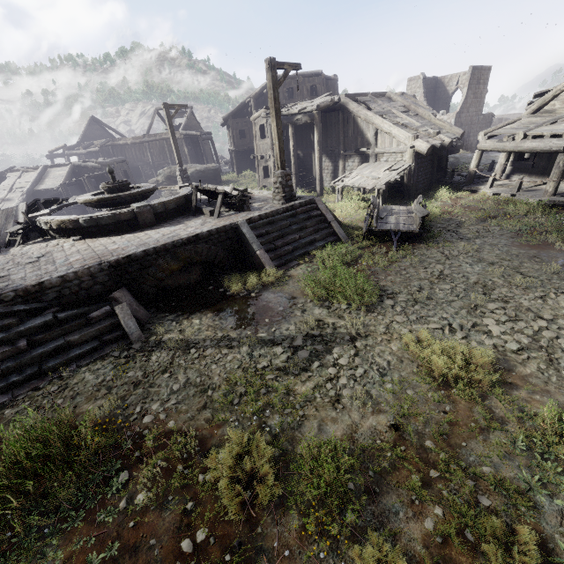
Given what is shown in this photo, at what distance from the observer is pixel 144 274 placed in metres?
7.99

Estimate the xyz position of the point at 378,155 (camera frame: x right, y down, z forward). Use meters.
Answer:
(5.82, -7.63, 17.02)

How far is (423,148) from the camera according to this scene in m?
14.9

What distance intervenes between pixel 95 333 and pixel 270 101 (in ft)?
30.5

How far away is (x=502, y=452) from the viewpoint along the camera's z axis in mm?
3678

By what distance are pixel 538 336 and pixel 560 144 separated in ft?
36.6

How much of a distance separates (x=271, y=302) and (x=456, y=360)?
14.5ft

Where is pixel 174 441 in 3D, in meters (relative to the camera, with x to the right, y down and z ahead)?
(-1.66, 2.45, 4.35)

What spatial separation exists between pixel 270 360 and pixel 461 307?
468 centimetres

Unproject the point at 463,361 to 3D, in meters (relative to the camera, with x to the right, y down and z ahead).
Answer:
(3.34, 1.46, 5.17)

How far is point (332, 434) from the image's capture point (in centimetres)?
393

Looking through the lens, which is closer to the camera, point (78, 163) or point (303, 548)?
point (303, 548)

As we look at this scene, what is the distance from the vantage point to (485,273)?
26.1 feet

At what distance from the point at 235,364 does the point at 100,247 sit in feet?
20.5

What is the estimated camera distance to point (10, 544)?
3443 millimetres

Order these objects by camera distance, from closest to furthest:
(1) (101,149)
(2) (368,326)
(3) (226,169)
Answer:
(2) (368,326)
(1) (101,149)
(3) (226,169)

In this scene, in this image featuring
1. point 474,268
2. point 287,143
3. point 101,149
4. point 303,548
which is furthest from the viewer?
point 101,149

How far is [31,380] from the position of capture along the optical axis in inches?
231

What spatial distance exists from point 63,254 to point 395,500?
10.1 m

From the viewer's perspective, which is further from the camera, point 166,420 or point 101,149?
point 101,149

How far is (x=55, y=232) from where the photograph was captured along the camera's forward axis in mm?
10125

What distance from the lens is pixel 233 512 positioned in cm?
343

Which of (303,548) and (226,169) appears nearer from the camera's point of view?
(303,548)
